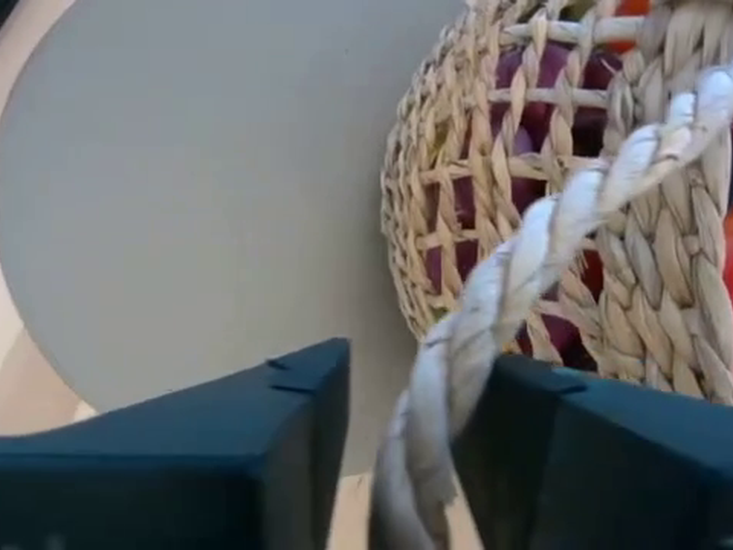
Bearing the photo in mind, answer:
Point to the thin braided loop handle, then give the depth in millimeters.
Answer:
(526, 262), 95 millimeters

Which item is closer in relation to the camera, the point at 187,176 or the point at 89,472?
the point at 89,472

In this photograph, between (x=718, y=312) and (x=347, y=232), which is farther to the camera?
(x=347, y=232)

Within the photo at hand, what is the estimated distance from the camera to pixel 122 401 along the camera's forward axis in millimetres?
274

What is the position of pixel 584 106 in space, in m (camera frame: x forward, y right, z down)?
(0.167, 0.072, -0.056)

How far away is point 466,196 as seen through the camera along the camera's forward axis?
200mm

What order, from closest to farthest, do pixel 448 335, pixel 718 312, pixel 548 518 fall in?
pixel 548 518 < pixel 448 335 < pixel 718 312

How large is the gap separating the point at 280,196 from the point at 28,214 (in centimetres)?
15.0

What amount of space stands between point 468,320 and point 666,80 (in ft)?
0.363

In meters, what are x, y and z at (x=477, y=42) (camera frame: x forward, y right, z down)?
(0.212, 0.047, -0.099)

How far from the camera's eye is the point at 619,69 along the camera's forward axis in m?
0.162

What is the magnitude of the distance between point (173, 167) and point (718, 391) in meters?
0.296

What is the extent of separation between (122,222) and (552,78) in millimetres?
247

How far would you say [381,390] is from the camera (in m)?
0.308

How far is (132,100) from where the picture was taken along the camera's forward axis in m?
0.313

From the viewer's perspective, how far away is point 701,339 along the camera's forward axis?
0.142 meters

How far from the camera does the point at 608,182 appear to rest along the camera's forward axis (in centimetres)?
10.3

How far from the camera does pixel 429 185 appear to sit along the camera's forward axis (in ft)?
0.719
